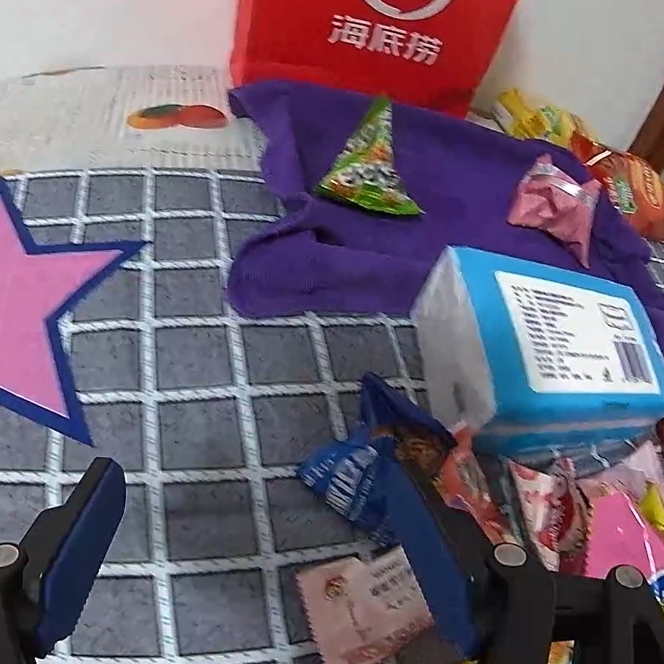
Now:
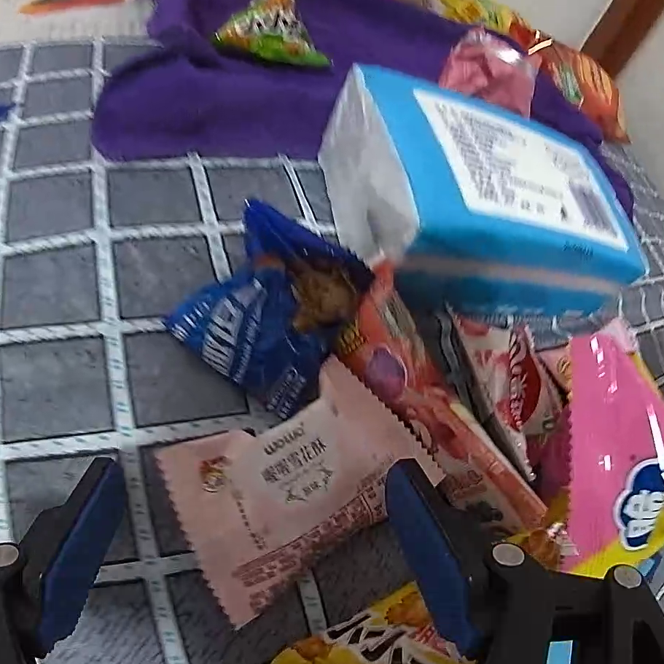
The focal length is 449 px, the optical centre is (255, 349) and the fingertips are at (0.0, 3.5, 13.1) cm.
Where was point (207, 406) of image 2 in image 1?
[328, 537]
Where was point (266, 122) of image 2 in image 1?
[372, 288]
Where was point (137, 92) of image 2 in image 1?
[268, 261]
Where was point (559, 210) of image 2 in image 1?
[604, 373]
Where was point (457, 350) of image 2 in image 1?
[512, 489]
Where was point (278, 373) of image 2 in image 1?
[383, 515]
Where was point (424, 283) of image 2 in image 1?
[493, 441]
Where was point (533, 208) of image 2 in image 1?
[583, 377]
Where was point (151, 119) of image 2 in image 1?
[280, 285]
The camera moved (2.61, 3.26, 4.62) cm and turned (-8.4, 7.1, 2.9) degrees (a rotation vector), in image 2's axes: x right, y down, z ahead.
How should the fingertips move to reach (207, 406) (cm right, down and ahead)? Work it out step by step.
In image 1: (328, 537)
Lens distortion: too large to triangulate
Depth ~ 13.9 cm
Right of the camera = (x - centre x) * depth / focal length = (207 - 255) * 13.9 / 449 = -1.5 cm
Down from the camera = (y - centre y) * depth / focal length = (406 - 349) * 13.9 / 449 = 1.8 cm
Offset = (right, down, depth) - fingertips = (-1.5, 1.8, 13.9) - (0.0, 3.5, 13.1) = (-1.5, -1.7, 0.8) cm
Would the fingertips close on that exact spot? maybe
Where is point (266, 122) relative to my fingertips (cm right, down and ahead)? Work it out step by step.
In image 1: (372, 288)
Lens distortion: too large to triangulate
Depth ~ 18.0 cm
Right of the camera ~ 0.5 cm
Down from the camera ~ -10.0 cm
Offset = (right, down, depth) - fingertips = (0.5, -10.0, 18.0) - (0.0, 3.5, 13.1) = (0.5, -13.5, 4.9) cm
Would the fingertips close on that exact spot? no
